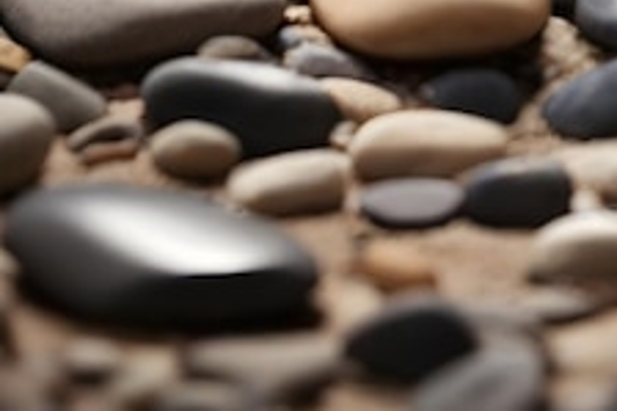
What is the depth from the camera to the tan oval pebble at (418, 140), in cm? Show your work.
Edges: (347, 146), (508, 140)
True span parallel to the image plane ~ 2.7 cm
Span in the image = sqrt((508 - 347)**2 + (146 - 140)**2) = 161 px
Focal length ~ 7800 px
Distance = focal length * true span / span in the image = 7800 * 2.7 / 161 = 130.8 cm
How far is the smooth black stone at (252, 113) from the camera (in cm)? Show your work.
Edges: (142, 100), (340, 117)
True span parallel to the image plane ~ 3.4 cm
Span in the image = sqrt((340 - 142)**2 + (117 - 100)**2) = 199 px
Distance = focal length * true span / span in the image = 7800 * 3.4 / 199 = 133.3 cm
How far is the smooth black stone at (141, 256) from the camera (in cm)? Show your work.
Edges: (5, 241), (317, 280)
True span parallel to the image plane ~ 5.1 cm
Span in the image = sqrt((317 - 5)**2 + (280 - 241)**2) = 314 px
Distance = focal length * true span / span in the image = 7800 * 5.1 / 314 = 126.7 cm
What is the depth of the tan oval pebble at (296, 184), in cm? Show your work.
Edges: (226, 194), (351, 176)
True span parallel to the image plane ~ 2.1 cm
Span in the image = sqrt((351 - 226)**2 + (194 - 176)**2) = 126 px
Distance = focal length * true span / span in the image = 7800 * 2.1 / 126 = 130.0 cm
